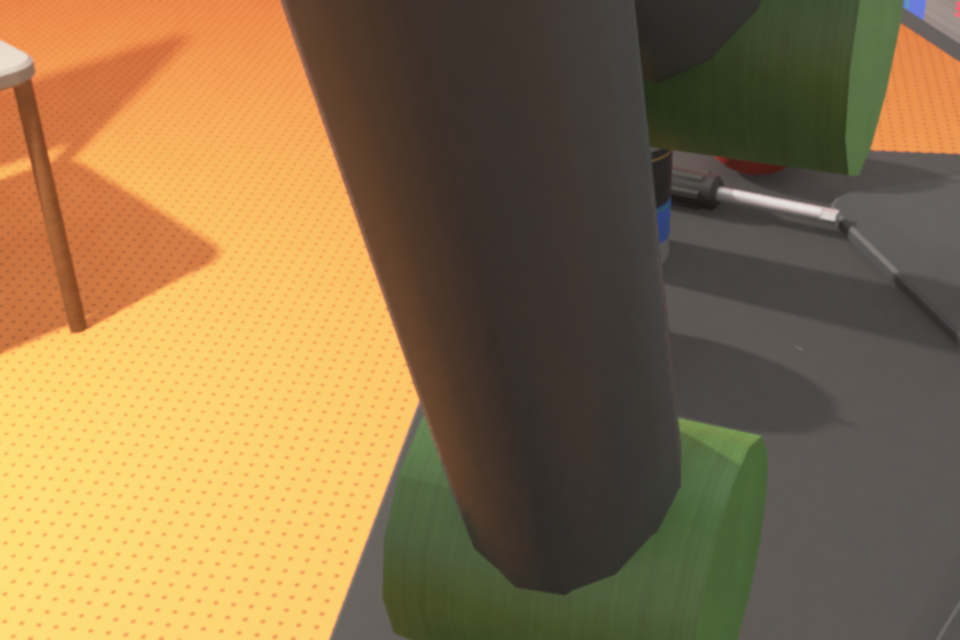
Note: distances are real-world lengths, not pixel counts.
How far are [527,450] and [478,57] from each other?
12.9 centimetres

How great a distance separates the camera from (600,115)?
283 mm

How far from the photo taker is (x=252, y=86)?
3093mm

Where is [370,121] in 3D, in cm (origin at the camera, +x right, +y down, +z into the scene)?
(-2.2, -4.0, 27.6)

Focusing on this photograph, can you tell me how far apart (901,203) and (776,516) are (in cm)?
31.4

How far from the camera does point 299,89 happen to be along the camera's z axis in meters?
3.068

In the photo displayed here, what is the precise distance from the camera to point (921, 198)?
873 millimetres

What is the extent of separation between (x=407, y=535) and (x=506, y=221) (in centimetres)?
17.0

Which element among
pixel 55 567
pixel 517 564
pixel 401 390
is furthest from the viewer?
pixel 401 390

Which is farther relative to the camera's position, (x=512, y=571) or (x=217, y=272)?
(x=217, y=272)

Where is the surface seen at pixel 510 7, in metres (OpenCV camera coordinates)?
(0.006, -0.057, 0.251)

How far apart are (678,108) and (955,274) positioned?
0.483 meters

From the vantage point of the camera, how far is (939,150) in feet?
8.789

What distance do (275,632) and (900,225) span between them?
1034 mm

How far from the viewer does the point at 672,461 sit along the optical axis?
1.312ft

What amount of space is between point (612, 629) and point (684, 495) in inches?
1.80

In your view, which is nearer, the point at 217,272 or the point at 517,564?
the point at 517,564

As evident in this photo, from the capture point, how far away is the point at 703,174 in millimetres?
883

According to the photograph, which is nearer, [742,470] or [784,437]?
[742,470]

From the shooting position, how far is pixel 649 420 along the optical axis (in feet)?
1.216

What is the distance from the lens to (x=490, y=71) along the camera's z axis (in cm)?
26.1

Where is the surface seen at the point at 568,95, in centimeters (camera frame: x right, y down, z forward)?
(1.8, -4.5, 27.4)

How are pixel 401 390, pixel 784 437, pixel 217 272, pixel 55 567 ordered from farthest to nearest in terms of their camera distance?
1. pixel 217 272
2. pixel 401 390
3. pixel 55 567
4. pixel 784 437
